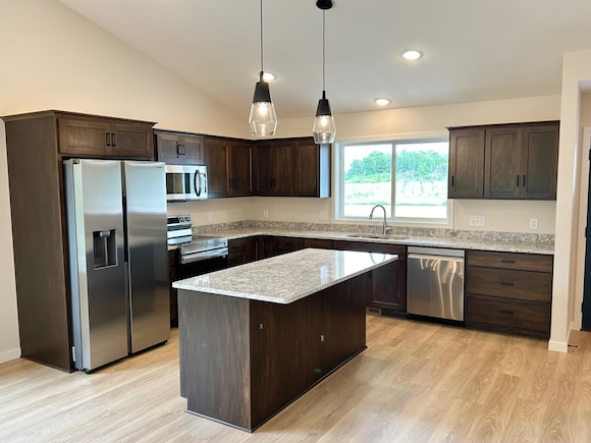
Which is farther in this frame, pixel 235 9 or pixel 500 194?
pixel 500 194

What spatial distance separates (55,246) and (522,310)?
423cm

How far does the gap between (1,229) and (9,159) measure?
609 mm

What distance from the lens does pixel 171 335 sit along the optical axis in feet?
15.6

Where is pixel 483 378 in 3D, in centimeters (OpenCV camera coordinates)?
(146, 122, 363)

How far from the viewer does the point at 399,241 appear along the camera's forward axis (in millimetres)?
5105

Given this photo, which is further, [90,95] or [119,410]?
[90,95]

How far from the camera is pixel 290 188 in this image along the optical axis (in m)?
6.11

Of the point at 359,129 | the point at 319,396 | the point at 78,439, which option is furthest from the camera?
the point at 359,129

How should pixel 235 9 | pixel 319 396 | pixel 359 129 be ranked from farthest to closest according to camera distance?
pixel 359 129, pixel 235 9, pixel 319 396

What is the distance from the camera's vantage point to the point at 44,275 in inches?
153

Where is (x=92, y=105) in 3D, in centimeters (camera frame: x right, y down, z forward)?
(-200, -114, 457)

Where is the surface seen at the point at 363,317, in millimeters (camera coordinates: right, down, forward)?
(618, 874, 4260)

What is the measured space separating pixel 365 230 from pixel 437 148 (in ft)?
4.35

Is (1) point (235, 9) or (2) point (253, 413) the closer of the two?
(2) point (253, 413)

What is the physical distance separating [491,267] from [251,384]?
2.88 metres

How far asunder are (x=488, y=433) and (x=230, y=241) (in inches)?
138

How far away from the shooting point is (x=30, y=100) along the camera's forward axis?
4098mm

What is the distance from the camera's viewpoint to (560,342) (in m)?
4.18

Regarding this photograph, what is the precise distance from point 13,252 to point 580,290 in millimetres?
5481

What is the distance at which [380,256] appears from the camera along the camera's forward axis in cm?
397

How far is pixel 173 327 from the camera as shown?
5.03 meters

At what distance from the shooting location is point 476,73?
4.53 metres
